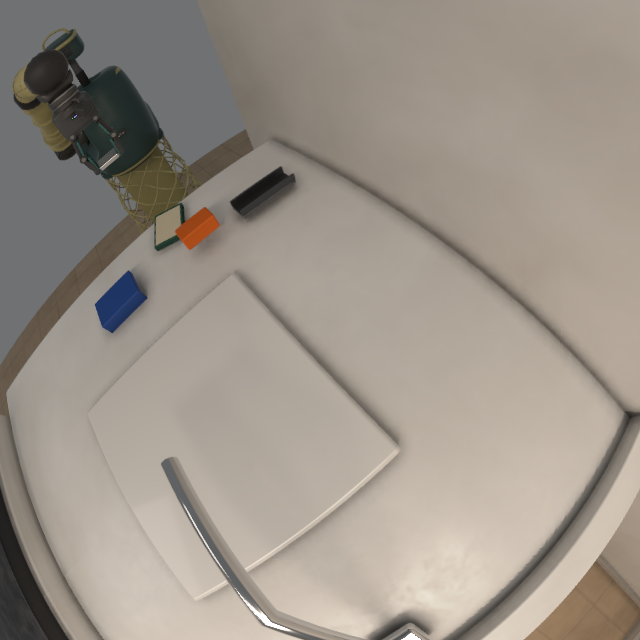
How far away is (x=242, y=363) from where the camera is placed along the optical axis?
51.5cm

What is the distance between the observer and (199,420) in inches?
19.05

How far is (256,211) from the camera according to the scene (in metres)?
0.69

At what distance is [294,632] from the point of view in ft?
0.66

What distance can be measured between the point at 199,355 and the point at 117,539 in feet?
1.49

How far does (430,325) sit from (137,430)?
58.3cm

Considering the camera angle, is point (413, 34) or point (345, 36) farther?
point (345, 36)

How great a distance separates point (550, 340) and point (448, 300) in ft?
0.73

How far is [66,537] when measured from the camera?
0.42m

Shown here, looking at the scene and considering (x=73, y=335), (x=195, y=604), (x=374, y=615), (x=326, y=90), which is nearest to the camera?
(x=374, y=615)

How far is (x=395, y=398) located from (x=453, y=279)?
25.4 cm

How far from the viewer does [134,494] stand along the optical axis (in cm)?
43.9

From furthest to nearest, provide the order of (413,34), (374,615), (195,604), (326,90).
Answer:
1. (326,90)
2. (195,604)
3. (374,615)
4. (413,34)

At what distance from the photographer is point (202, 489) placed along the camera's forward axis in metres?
0.43

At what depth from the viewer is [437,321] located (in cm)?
51.8

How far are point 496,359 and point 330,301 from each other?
1.053 feet

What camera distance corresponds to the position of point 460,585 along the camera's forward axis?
0.33 meters

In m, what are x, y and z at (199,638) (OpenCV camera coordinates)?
(-0.231, 0.610, 0.323)

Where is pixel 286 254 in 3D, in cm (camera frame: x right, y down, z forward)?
(-7.0, -13.6, 62.5)

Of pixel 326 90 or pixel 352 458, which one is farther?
pixel 326 90

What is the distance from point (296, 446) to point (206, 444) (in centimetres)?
15.7

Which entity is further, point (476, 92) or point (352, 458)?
point (352, 458)

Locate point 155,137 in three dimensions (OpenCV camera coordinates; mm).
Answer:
(-781, -867, 1130)
